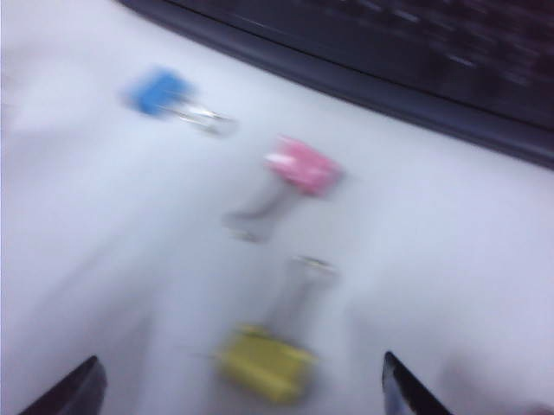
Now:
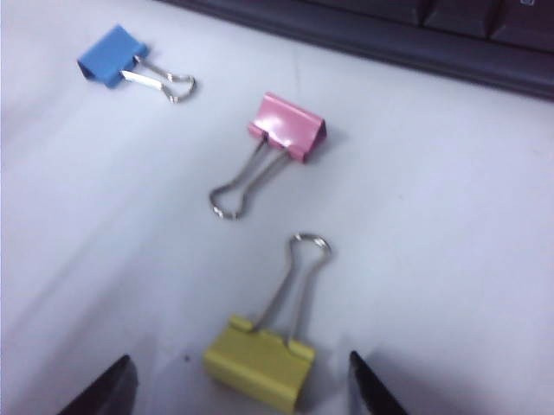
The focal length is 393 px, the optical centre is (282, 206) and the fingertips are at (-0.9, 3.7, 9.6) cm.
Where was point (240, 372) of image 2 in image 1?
[247, 369]
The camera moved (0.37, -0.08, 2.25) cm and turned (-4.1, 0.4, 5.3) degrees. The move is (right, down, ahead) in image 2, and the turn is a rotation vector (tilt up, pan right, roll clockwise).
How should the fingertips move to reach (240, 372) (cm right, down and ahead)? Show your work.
In image 1: (247, 369)
Lens distortion: small
Without the rotation = (247, 369) rotated by (4.1, -0.4, -5.3) degrees = (259, 340)
Shift in y = 340 − 372 = -32 px
Pixels from centre = 340 − 206 = 134 px
Depth = (focal length × move down − pixels from centre × move ahead) / shift = (393 × (-0.08) − 134 × 2.25) / (-32) = (-31.44 − 301.5) / (-32) = -332.94 / (-32) = 10.4 cm
Right of the camera = (x − centre x) × depth / focal length = (240 − 282) × 10.4 / 393 = -1.1 cm
Down from the camera = (y − centre y) × depth / focal length = (372 − 206) × 10.4 / 393 = 4.4 cm
From the fingertips = (right, down, depth) − fingertips = (-1.1, 4.4, 10.4) − (-0.9, 3.7, 9.6) = (-0.2, 0.7, 0.8) cm
Between the fingers? yes
